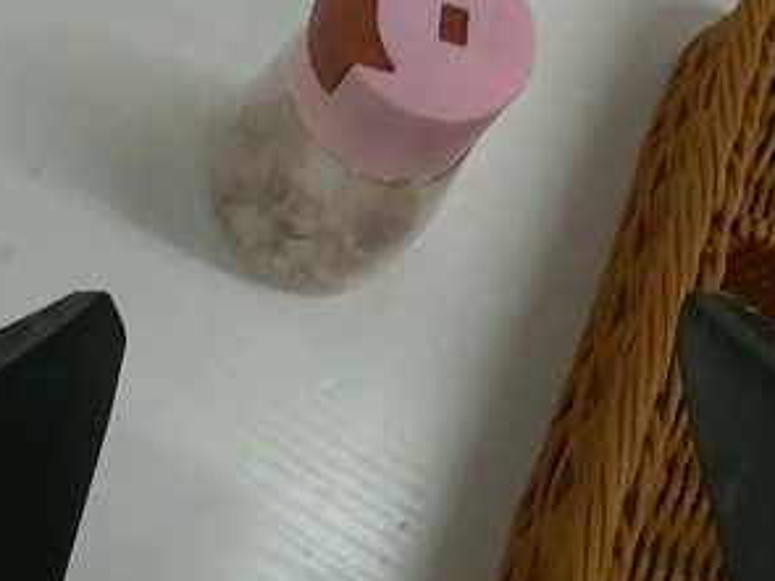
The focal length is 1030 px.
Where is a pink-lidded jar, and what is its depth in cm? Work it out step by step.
Location: (337, 156)
Endpoints: (283, 49), (455, 170)
Span in the image = √((455 − 283)² + (170 − 49)²) = 210 px
Actual span ≈ 4.8 cm
Depth = focal length × actual span ÷ span in the image = 1030 × 4.8 ÷ 210 = 23.5 cm
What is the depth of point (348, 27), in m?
0.21
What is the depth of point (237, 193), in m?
0.27
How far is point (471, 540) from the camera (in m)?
0.29
